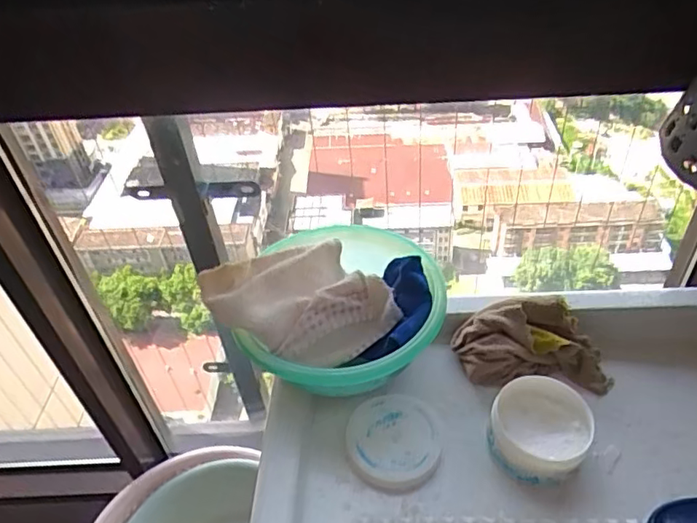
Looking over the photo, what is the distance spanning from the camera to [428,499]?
21.21 inches

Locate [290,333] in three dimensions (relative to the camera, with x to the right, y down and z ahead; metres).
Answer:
(-0.055, 0.070, 0.557)

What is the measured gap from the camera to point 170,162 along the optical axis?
2.597ft

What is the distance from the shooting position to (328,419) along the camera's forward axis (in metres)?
0.587

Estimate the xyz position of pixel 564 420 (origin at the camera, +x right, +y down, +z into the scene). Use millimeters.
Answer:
(214, 158, 560)

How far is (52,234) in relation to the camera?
2.471 feet

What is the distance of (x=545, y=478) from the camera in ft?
1.723

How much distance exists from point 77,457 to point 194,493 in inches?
9.77

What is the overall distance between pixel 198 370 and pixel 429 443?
0.885 meters

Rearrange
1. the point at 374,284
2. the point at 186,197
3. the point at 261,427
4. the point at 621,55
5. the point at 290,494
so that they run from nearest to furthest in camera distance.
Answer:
the point at 621,55, the point at 290,494, the point at 374,284, the point at 186,197, the point at 261,427

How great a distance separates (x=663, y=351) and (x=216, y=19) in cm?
61.0

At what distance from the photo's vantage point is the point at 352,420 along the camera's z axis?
23.00 inches

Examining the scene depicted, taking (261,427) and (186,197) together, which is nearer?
(186,197)

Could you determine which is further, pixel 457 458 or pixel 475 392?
pixel 475 392

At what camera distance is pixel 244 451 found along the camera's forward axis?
3.340 ft

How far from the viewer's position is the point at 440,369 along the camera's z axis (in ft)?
2.120

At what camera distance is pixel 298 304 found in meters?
0.577

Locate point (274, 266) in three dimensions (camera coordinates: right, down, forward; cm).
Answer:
(-7.8, 0.6, 61.2)

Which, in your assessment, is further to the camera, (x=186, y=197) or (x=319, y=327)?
(x=186, y=197)

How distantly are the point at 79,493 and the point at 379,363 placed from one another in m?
0.801

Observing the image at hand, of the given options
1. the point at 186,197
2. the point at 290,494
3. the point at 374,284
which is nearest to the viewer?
the point at 290,494

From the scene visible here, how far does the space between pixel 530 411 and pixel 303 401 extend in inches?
9.15

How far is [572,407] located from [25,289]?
2.193ft
